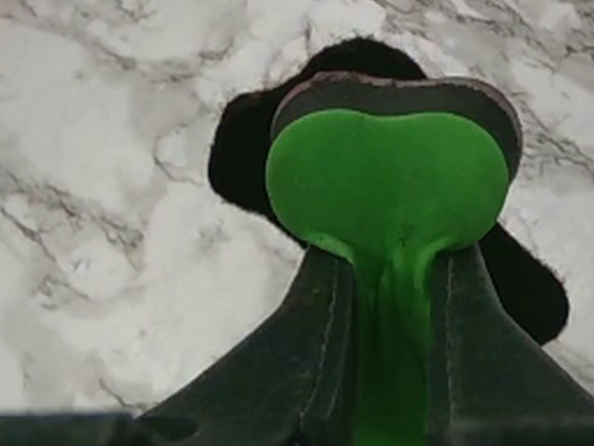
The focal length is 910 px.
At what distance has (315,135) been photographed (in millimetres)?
122

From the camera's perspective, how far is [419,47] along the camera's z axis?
1.366 feet

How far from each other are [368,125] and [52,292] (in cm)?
36.1

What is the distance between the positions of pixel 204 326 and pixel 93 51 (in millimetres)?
166

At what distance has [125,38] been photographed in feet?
1.590

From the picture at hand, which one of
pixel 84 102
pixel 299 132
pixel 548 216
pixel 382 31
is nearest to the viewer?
pixel 299 132

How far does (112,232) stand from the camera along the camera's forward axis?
0.454m

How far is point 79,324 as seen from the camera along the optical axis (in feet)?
1.464

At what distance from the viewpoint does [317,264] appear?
4.98 inches

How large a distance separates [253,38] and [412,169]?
344 mm

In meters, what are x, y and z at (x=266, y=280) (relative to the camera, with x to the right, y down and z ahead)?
(-0.012, 0.025, 0.414)

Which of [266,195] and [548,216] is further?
[548,216]

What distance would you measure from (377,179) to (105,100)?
14.76 inches

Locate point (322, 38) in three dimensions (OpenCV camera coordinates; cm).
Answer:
(1.2, -9.0, 43.8)

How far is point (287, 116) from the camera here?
0.123 metres

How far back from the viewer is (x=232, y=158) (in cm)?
13.1

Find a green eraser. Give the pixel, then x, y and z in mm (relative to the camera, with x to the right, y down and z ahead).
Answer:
(389, 181), at (13, -6, 123)

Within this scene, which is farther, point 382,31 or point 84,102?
point 84,102
